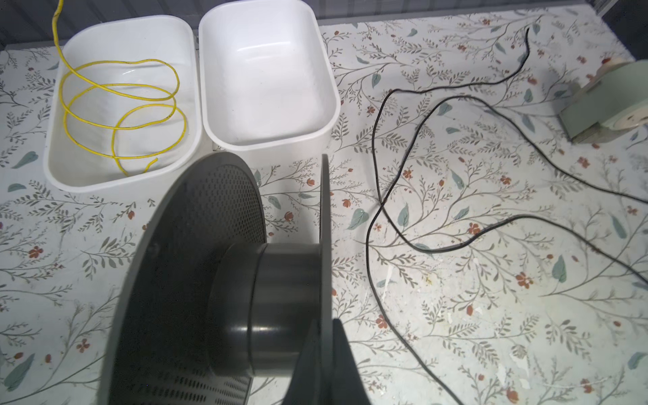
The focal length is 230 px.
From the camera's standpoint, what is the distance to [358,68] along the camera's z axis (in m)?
0.386

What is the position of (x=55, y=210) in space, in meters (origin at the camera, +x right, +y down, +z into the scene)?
(-0.343, 0.008, 0.289)

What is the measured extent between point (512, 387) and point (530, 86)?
0.419 m

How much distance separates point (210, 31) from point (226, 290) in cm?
36.2

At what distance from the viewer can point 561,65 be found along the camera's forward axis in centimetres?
40.0

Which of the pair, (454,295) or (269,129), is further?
(269,129)

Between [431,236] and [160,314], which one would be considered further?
[431,236]

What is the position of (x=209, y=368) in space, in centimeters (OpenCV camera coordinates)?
(-5.8, 7.9, 11.5)

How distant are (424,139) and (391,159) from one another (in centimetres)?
6.2

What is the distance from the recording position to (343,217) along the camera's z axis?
11.65 inches

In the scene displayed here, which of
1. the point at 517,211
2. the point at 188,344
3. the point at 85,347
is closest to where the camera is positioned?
the point at 188,344

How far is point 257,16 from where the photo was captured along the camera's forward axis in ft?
1.152

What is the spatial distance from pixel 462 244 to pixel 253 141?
12.14 inches

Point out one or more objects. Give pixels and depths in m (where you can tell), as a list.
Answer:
- dark grey perforated spool (196,245): 0.109 m
- yellow wire coil (122,65)
- pale green tape dispenser (610,102)
- cord (374,140)

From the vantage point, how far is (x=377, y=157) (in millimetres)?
327

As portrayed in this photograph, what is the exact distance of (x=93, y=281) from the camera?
261mm

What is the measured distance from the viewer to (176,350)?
3.66 inches

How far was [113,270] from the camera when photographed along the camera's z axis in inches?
10.46
